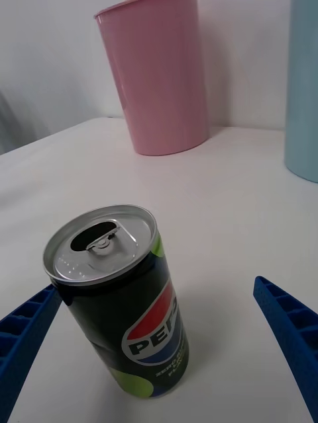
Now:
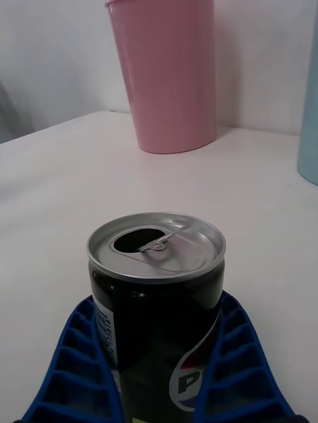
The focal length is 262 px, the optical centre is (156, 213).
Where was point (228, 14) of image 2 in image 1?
[213, 19]
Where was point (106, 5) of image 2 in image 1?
[95, 17]
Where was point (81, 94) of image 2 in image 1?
[79, 102]
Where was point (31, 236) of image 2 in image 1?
[32, 239]
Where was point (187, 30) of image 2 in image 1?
[172, 37]
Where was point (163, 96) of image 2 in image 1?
[154, 101]
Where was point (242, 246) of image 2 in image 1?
[228, 239]
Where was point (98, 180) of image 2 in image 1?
[95, 183]
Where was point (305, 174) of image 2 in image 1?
[291, 168]
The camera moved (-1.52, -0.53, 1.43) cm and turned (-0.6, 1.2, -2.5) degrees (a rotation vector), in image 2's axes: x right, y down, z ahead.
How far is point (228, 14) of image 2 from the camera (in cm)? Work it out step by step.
Same point in image 1: (213, 19)
Lens distortion: too large to triangulate
Depth ≈ 41.9 cm
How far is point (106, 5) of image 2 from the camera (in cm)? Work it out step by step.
Same point in image 1: (95, 17)
Lens distortion: too large to triangulate
Depth ≈ 36.2 cm
